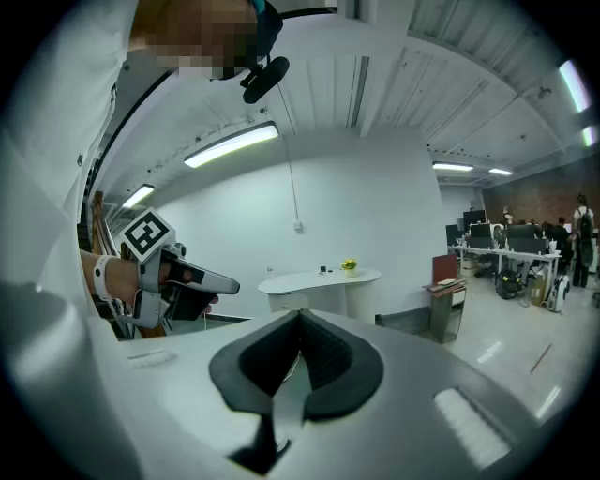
How far is pixel (247,133) from me, looking through this camera?
(1) 1.1m
(2) 0.6m
=> (1) 1.1m
Depth reading at the dressing table @ (319,279)?
(1) 1.3m
(2) 2.1m
=> (1) 1.3m
Compute the norm of the vector from the dressing table @ (319,279) to pixel (312,270).
(1) 0.4m
(2) 0.1m
(3) 0.2m
(4) 0.6m
=> (1) 0.4m
Which one is closer to the lens, pixel (326,280) or pixel (202,187), in this image?
(1) pixel (326,280)
(2) pixel (202,187)
=> (1) pixel (326,280)
In this image, is pixel (400,302) over 0.72m away from the camera?
(1) No
(2) Yes
=> (2) Yes
